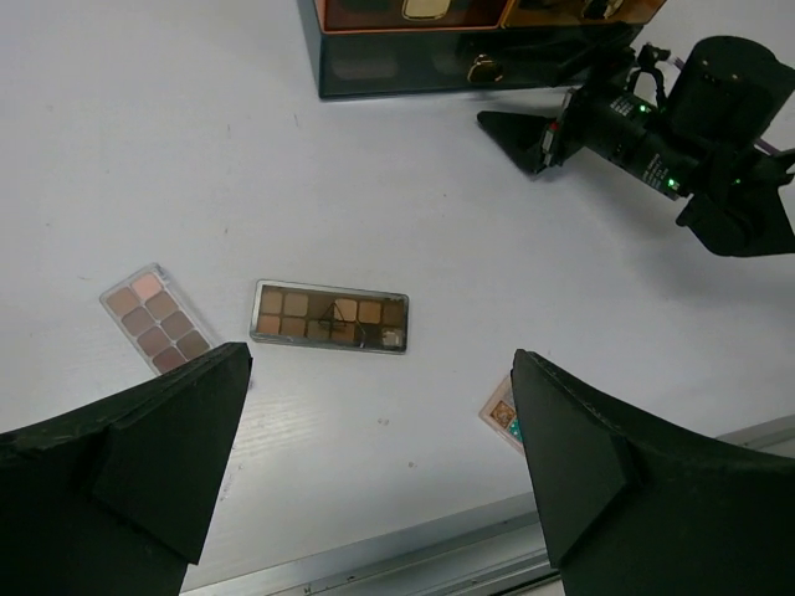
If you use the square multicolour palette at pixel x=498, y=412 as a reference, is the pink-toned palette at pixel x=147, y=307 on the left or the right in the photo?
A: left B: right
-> A
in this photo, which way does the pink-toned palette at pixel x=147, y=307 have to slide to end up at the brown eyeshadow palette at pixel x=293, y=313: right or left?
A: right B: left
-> A
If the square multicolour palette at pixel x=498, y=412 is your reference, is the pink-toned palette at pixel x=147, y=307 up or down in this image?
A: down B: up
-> B
